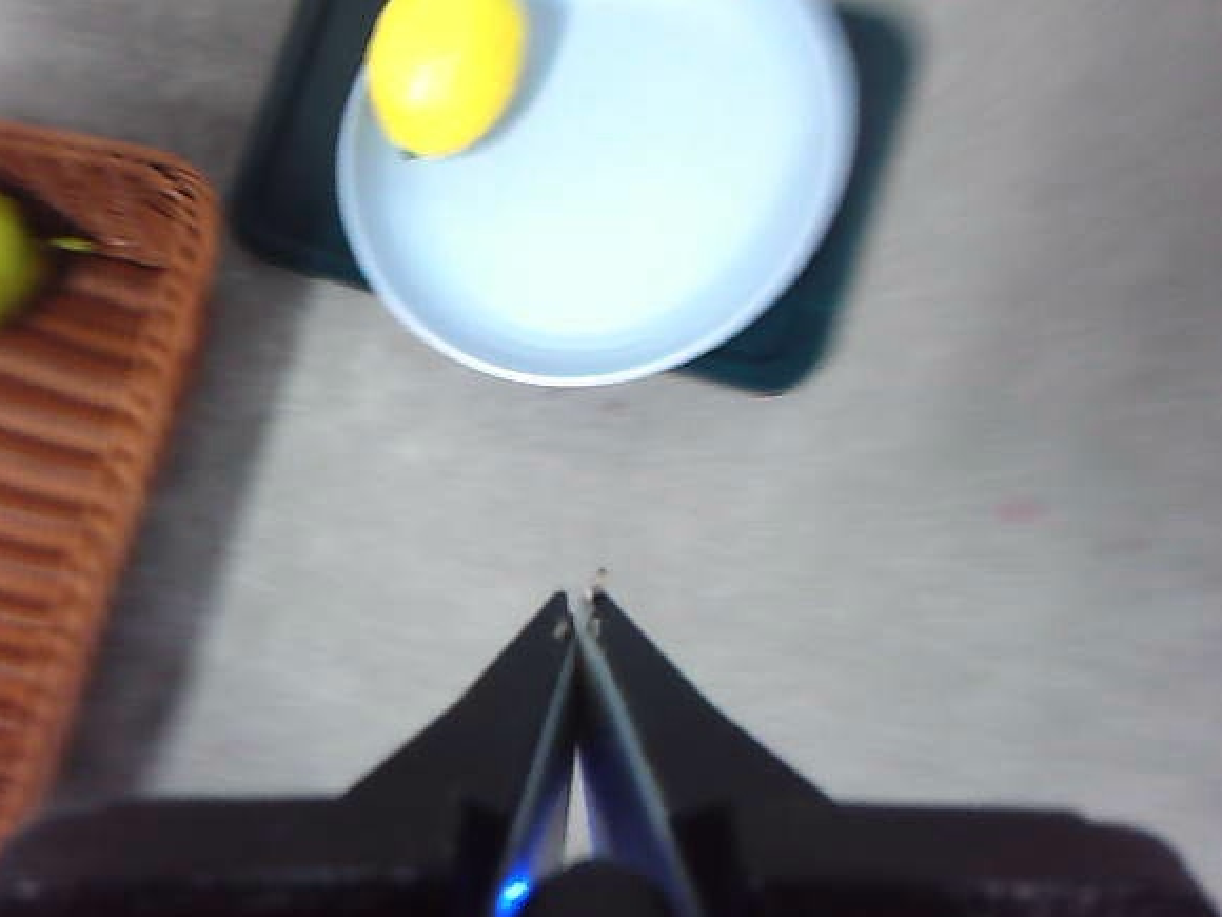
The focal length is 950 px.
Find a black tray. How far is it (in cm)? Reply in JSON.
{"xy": [283, 203], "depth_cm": 42.1}
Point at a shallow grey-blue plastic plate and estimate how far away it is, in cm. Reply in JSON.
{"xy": [654, 188], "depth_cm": 39.0}
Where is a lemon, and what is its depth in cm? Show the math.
Pixel: (447, 41)
Opposite edges: (367, 57), (523, 57)
Apparent size = 523 - 367 = 156 px
Physical size ≈ 6.0 cm
Depth = focal length * physical size / apparent size = 950 * 6.0 / 156 = 36.5 cm
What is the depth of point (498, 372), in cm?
36.5
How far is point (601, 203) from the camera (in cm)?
39.4
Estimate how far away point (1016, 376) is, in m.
0.365
